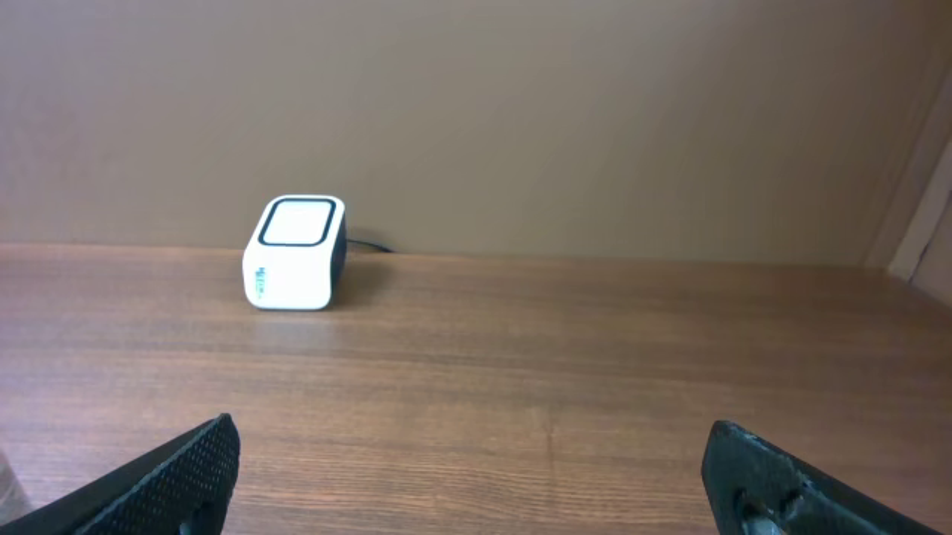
Query: Does the end effector need a leftward or rightward shift to align with the scanner seen at (295, 254)?
[A] left
[B] right
Result: A
Query: Report the distance the scanner seen at (295, 254) lies ahead of the fingertips along the gripper's heading.
[A] 78.2 centimetres
[B] 37.3 centimetres
[C] 164.2 centimetres
Result: B
